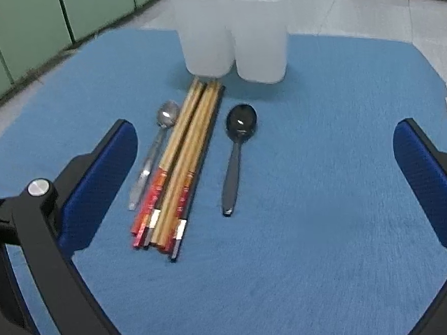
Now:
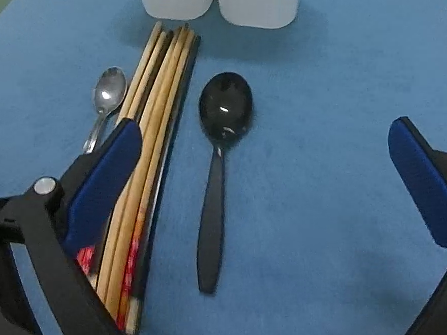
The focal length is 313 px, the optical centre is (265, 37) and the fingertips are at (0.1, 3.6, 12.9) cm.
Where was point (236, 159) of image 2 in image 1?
[248, 148]
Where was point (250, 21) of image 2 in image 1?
[255, 78]
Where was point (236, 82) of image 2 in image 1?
[248, 108]
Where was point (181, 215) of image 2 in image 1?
[213, 176]
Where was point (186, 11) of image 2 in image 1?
[216, 71]
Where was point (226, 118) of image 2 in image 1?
[241, 126]
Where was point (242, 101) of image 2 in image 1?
[251, 118]
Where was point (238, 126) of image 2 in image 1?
[248, 130]
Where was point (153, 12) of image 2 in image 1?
[193, 71]
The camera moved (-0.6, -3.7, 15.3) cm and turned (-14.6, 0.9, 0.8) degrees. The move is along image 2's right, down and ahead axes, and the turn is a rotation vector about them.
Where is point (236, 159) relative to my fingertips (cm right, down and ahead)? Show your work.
In image 1: (248, 148)
Lens distortion: small
Corrected for the turn = (248, 148) rotated by (14.6, -0.9, -0.8) degrees = (245, 64)
Parallax in y = 64 - 159 = -95 px
Pixels from centre = 64 - 37 = 27 px
Depth = (focal length * move down - pixels from centre * move ahead) / parallax = (313 * (-3.7) - 27 * 15.3) / (-95) = (-1158.1 - 413.1) / (-95) = -1571.2 / (-95) = 16.5 cm
Right of the camera ~ -1.6 cm
Down from the camera ~ 6.8 cm
From the fingertips = (right, down, depth) - fingertips = (-1.6, 6.8, 16.5) - (0.1, 3.6, 12.9) = (-1.7, 3.2, 3.6) cm
Would the fingertips close on that exact spot? no
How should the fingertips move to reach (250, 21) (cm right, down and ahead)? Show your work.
In image 1: (255, 78)
Lens distortion: small
Corrected for the turn = (255, 78) rotated by (14.6, -0.9, -0.8) degrees = (250, -2)
Parallax in y = -2 - 21 = -23 px
Pixels from centre = -2 - 37 = -39 px
Depth = (focal length * move down - pixels from centre * move ahead) / parallax = (313 * (-3.7) - (-39) * 15.3) / (-23) = (-1158.1 - (-596.7)) / (-23) = -561.4 / (-23) = 24.4 cm
Right of the camera = (x - centre x) * depth / focal length = (250 - 265) * 24.4 / 313 = -1.2 cm
Down from the camera = (y - centre y) * depth / focal length = (21 - 37) * 24.4 / 313 = -1.2 cm
From the fingertips = (right, down, depth) - fingertips = (-1.2, -1.2, 24.4) - (0.1, 3.6, 12.9) = (-1.3, -4.8, 11.5) cm
Would the fingertips close on that exact spot? no
